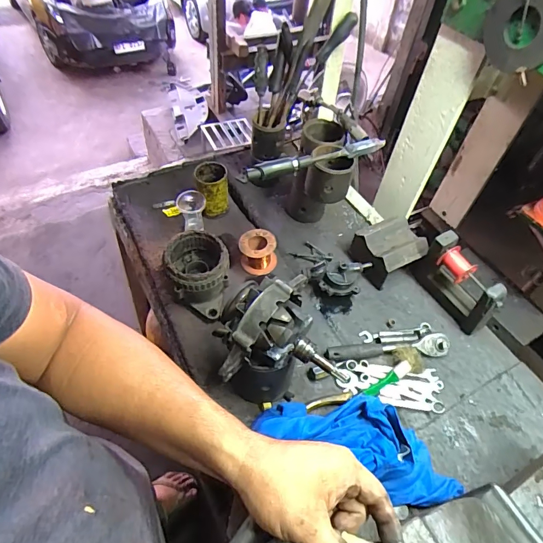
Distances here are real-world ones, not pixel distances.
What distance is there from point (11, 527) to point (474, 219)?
208.3 cm

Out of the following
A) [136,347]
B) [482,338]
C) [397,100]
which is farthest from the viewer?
[397,100]

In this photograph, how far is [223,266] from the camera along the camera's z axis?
2.515ft

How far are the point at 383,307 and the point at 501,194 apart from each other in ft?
4.29

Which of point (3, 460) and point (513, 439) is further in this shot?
point (513, 439)

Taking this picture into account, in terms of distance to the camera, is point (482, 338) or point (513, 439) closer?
point (513, 439)

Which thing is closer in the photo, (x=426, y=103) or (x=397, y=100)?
(x=426, y=103)

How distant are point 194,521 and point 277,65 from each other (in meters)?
1.34

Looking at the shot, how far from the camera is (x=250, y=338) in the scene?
528 mm

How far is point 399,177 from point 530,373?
58.9 centimetres

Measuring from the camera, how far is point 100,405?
0.39 m

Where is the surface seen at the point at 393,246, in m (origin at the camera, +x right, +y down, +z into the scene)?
(0.266, -0.054, 0.857)

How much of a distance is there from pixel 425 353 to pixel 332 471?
0.50 metres

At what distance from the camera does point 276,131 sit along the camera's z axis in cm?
92.6

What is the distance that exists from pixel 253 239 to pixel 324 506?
0.61 m

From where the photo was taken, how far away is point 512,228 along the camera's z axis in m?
1.85

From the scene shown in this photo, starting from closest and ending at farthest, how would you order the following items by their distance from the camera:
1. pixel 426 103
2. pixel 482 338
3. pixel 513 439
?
1. pixel 513 439
2. pixel 482 338
3. pixel 426 103

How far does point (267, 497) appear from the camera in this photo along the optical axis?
31.9cm

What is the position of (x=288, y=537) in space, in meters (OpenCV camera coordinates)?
(0.013, 0.211, 0.312)

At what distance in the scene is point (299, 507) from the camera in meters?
0.31

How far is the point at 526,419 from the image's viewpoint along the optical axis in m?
0.72

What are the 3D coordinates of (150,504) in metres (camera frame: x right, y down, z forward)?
(-0.133, 0.255, 0.431)

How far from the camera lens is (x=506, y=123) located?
1.09 m
